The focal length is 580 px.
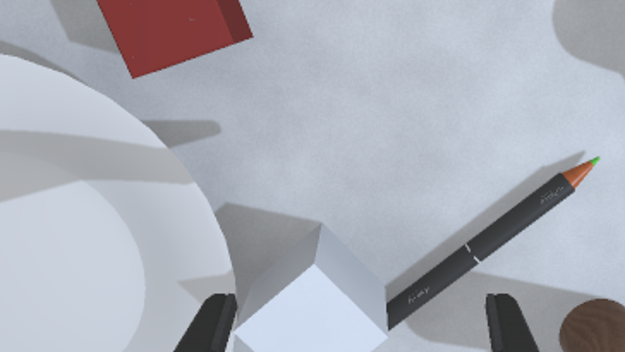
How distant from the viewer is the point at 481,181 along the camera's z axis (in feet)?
0.696

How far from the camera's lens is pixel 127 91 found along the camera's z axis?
0.215m

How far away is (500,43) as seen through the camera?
7.76 inches

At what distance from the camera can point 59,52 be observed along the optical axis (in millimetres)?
213

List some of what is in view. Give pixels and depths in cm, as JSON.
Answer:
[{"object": "plate", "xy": [9, 260], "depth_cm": 23.3}, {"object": "pen", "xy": [483, 244], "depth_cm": 21.0}, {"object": "block", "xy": [315, 313], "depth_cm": 19.3}]

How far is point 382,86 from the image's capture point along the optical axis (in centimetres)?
20.5

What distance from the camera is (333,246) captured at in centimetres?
21.4

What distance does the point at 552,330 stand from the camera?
0.747 ft

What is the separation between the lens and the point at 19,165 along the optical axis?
22.2 centimetres
